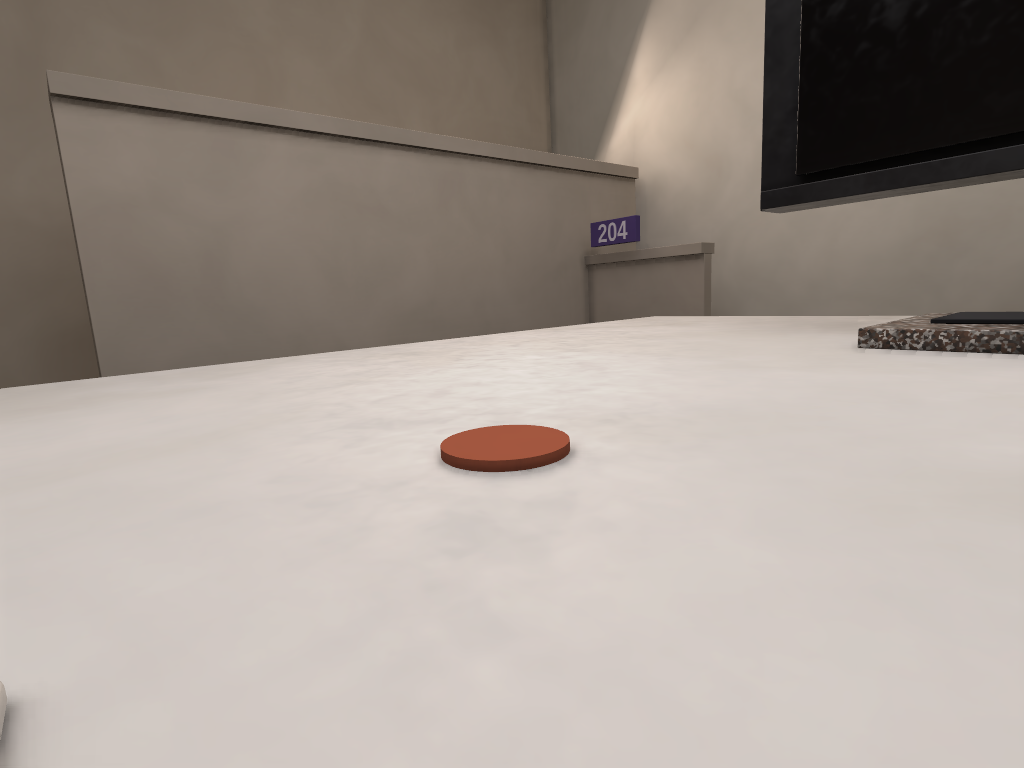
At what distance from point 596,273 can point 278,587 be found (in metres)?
2.312

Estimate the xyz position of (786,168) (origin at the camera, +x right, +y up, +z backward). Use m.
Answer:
(0.498, 0.391, -0.973)

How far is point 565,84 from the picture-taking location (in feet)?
9.468

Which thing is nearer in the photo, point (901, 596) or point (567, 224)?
point (901, 596)

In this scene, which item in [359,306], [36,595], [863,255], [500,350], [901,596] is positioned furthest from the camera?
[863,255]

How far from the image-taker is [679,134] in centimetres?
241.6

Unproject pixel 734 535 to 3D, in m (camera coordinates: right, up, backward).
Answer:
(0.090, -0.061, -0.217)

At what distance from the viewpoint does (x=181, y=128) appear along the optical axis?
4.629 feet

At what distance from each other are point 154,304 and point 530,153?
1428mm

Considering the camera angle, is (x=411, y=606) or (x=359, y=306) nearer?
(x=411, y=606)

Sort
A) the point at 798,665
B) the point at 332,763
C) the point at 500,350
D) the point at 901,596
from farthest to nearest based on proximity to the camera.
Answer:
the point at 500,350, the point at 901,596, the point at 798,665, the point at 332,763

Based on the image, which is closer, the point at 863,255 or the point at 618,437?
the point at 618,437

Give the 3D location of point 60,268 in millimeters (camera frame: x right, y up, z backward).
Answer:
(-1476, 378, -1755)

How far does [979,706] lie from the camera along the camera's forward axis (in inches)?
4.95

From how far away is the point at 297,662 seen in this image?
154 millimetres

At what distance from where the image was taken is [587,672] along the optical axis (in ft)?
0.472

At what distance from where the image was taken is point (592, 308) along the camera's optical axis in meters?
2.438

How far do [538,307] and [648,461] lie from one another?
1.980 meters

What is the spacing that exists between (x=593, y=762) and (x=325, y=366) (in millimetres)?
833

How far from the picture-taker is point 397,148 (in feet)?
5.891

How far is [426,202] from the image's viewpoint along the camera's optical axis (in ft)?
6.177

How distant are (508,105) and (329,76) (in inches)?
37.86

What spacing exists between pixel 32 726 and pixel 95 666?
22 mm
